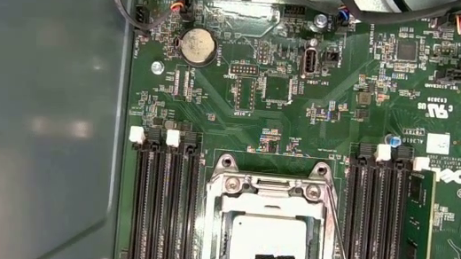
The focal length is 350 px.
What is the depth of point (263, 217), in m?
0.198
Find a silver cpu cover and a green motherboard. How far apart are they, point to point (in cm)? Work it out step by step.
Silver cpu cover: pixel (260, 214), depth ≈ 19.9 cm
Green motherboard: pixel (276, 91), depth ≈ 20.7 cm
Difference across the image ≈ 7.1 cm
Depth difference = 20.7 − 19.9 = 0.8 cm
Straight-line distance = √(difference across the image² + depth difference²) = √(7.1² + 0.8²) = 7.1 cm
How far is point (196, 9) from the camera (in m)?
0.210
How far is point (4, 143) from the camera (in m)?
0.115
